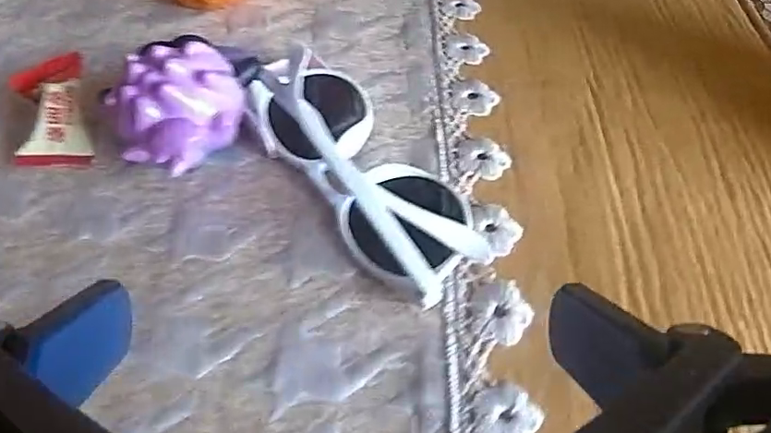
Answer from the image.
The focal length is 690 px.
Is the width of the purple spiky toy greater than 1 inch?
Yes
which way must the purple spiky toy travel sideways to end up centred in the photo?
Right
